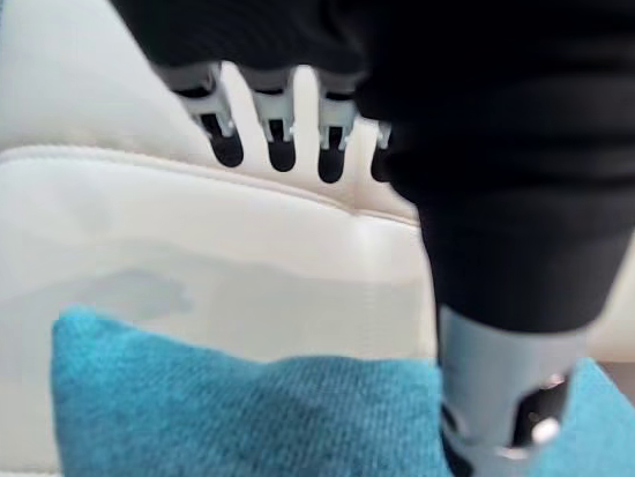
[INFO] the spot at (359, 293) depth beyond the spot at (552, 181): 0.276 metres
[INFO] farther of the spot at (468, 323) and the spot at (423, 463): the spot at (423, 463)
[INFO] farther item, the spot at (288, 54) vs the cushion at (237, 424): the cushion at (237, 424)
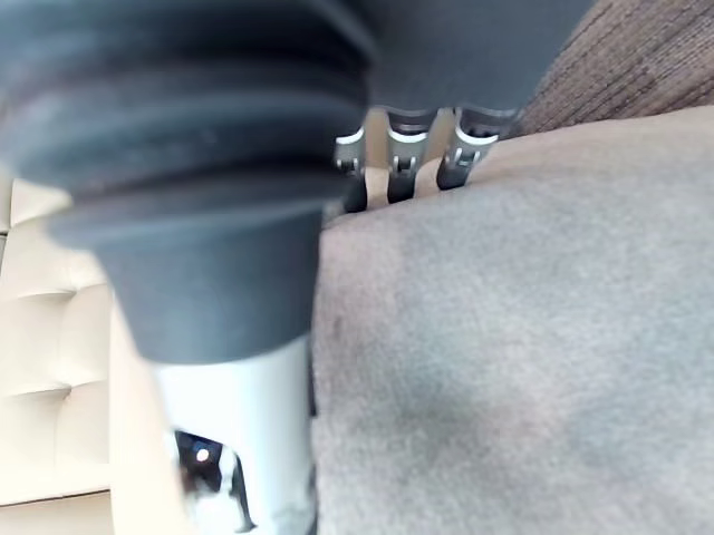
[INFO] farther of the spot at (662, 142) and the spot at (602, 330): the spot at (662, 142)
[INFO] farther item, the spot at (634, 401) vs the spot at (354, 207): the spot at (354, 207)
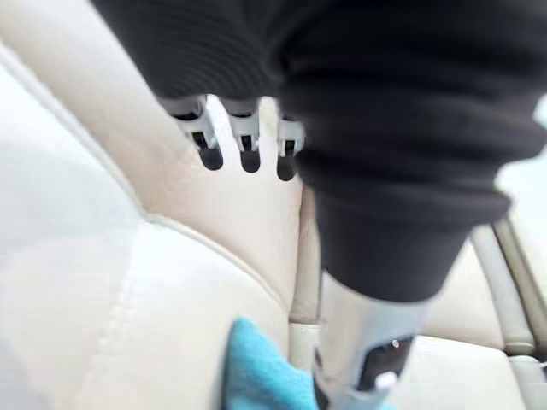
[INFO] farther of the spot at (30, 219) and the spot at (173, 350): the spot at (173, 350)
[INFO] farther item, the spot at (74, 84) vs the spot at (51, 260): the spot at (74, 84)
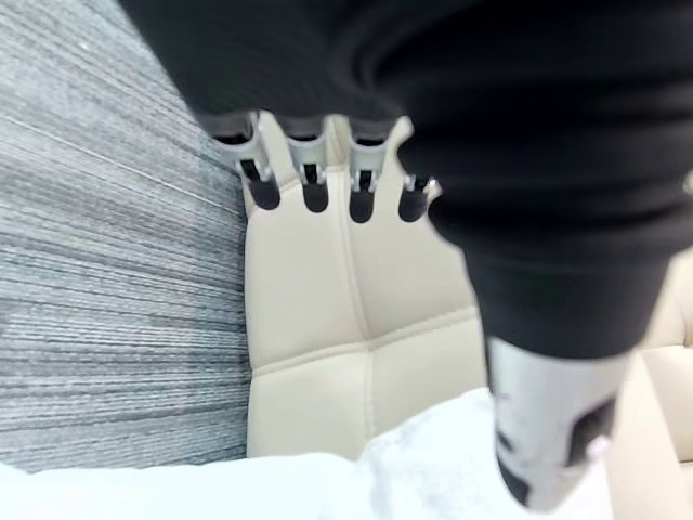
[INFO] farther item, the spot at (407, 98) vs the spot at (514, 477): the spot at (514, 477)
